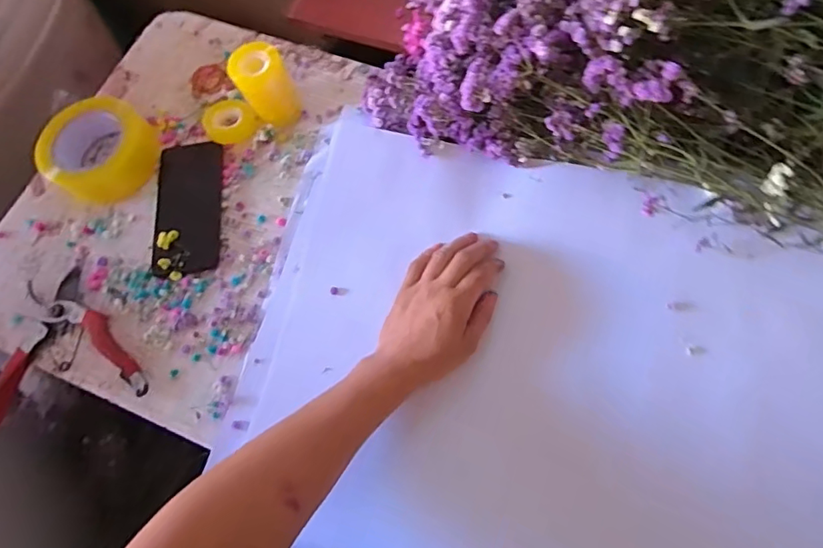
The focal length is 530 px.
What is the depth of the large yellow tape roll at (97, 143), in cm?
61.7
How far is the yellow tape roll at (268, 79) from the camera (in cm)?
62.8
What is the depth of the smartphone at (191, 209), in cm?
61.0
